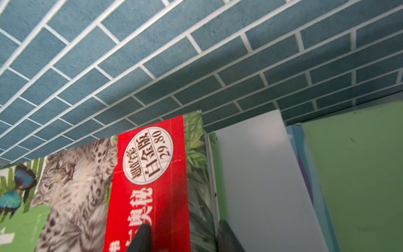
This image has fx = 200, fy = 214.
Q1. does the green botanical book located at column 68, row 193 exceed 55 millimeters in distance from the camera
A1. Yes

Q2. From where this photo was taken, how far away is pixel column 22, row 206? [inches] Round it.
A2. Approximately 6 inches

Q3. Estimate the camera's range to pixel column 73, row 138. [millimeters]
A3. Approximately 482 millimeters

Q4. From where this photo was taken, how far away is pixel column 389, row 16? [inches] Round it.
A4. Approximately 11 inches

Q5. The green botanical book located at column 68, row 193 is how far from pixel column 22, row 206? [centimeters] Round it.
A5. Approximately 5 centimeters

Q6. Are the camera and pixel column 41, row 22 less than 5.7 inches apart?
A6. No

